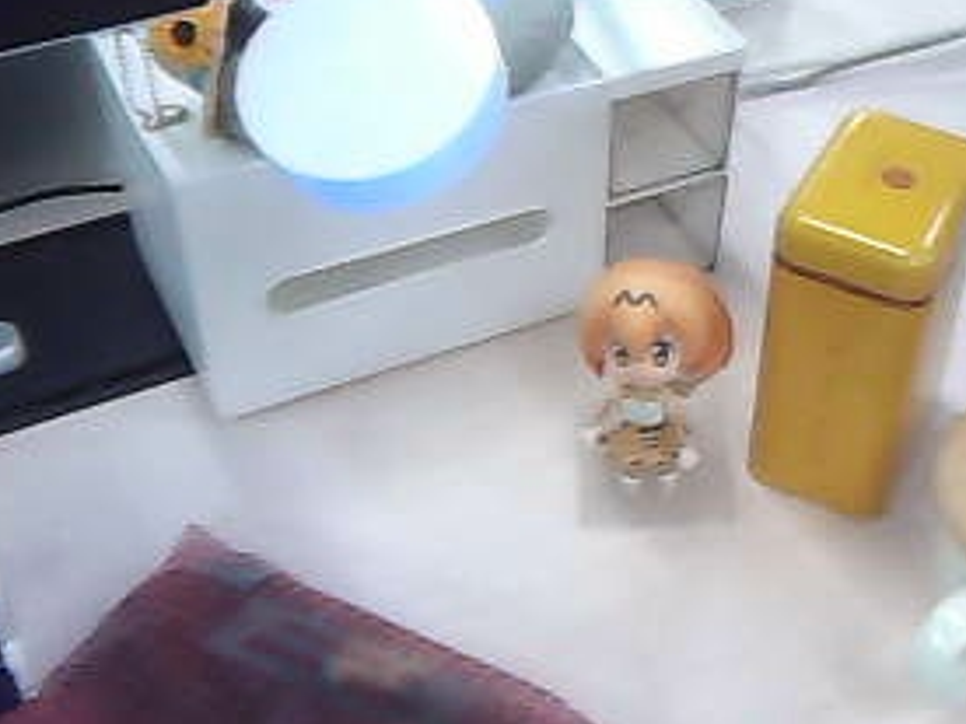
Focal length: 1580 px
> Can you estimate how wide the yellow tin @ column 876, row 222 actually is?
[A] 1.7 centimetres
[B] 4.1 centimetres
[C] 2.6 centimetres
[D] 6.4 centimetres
[D]
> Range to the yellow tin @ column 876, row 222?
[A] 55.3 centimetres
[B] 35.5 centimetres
[A]
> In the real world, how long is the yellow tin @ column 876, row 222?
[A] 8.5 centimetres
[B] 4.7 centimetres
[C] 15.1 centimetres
[C]
